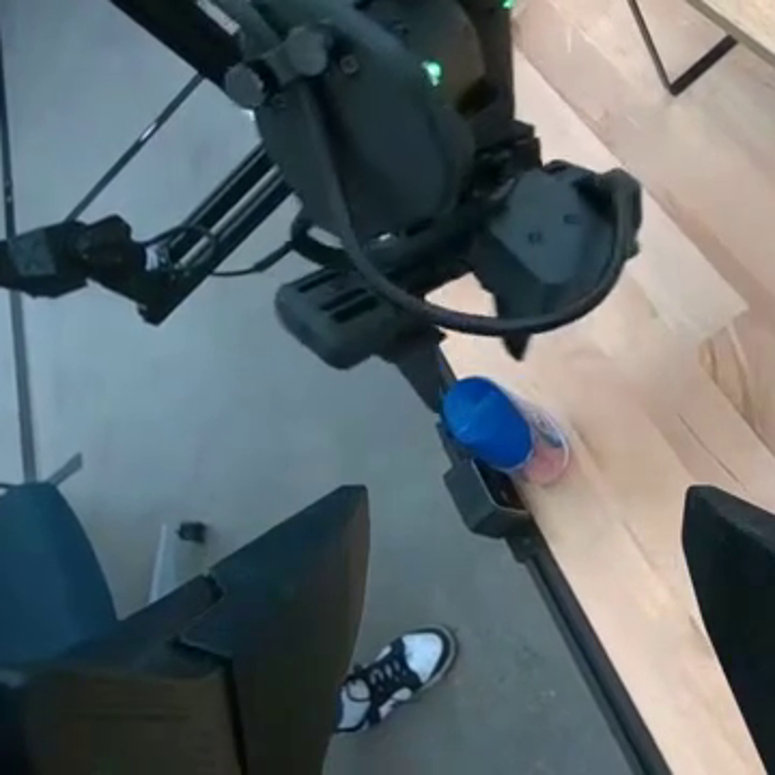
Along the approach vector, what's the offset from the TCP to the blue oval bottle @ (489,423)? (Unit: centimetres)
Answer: The blue oval bottle @ (489,423) is 28.5 centimetres ahead.
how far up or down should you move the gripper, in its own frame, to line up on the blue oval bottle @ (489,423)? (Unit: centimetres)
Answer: The up/down offset of the blue oval bottle @ (489,423) from the tool axis, in the gripper's own frame, is 10.6 centimetres down.
